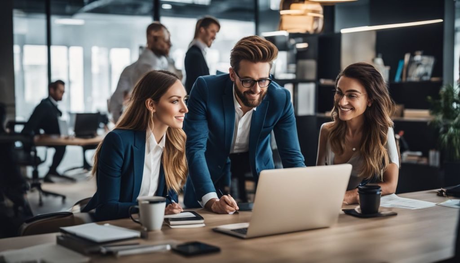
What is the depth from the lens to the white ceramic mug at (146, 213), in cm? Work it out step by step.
Edges: (130, 213), (164, 213)
Physical size across the view ≈ 12.0 cm
Size in pixels = 164 - 130 = 34 px
Focal length ≈ 540 px
Distance = focal length * physical size / size in pixels = 540 * 12.0 / 34 = 190.6 cm
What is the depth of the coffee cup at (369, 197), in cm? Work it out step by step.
Edges: (369, 184), (369, 214)
Physical size across the view ≈ 12.0 cm
Size in pixels = 214 - 184 = 30 px
Distance = focal length * physical size / size in pixels = 540 * 12.0 / 30 = 216.0 cm
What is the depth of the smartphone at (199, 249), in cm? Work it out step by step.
Edges: (173, 251), (218, 246)
Physical size across the view ≈ 13.6 cm
Size in pixels = sqrt((218 - 173)^2 + (251 - 246)^2) = 45 px
Distance = focal length * physical size / size in pixels = 540 * 13.6 / 45 = 163.2 cm
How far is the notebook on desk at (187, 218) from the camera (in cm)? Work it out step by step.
Edges: (164, 220), (204, 218)
Physical size across the view ≈ 14.7 cm
Size in pixels = sqrt((204 - 164)^2 + (220 - 218)^2) = 40 px
Distance = focal length * physical size / size in pixels = 540 * 14.7 / 40 = 198.4 cm
